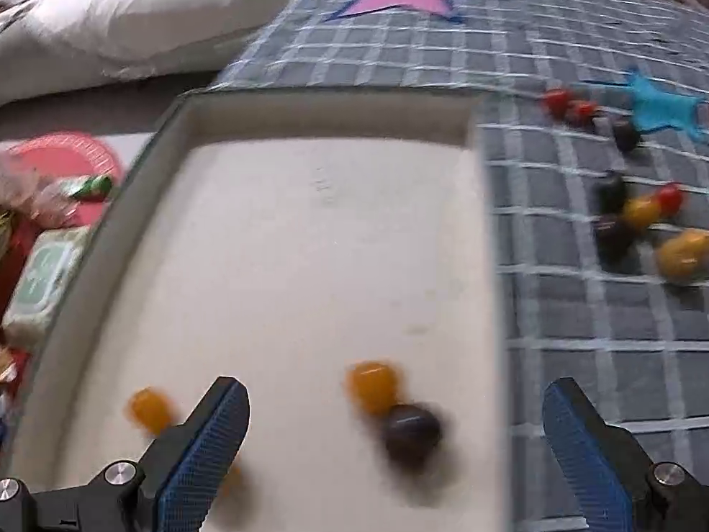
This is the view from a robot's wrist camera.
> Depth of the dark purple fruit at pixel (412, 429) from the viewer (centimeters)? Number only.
15.4
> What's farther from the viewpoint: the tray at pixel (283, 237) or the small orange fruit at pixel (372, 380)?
tray
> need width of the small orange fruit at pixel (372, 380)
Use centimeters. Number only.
1.9
